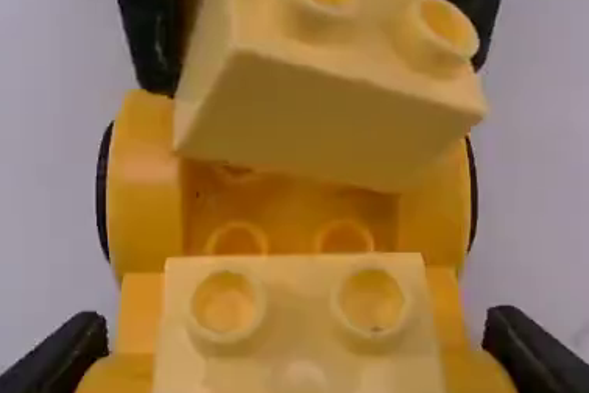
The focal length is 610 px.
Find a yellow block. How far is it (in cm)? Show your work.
Location: (328, 119)
Edges: (192, 6), (476, 49)
Size in the image = √((476 - 192)² + (49 - 6)²) = 287 px
Actual size ≈ 3.4 cm
Distance = focal length · actual size / size in the image = 610 · 3.4 / 287 = 7.2 cm
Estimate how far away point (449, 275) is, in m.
0.094
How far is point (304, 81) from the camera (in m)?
0.065
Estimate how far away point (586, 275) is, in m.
0.118
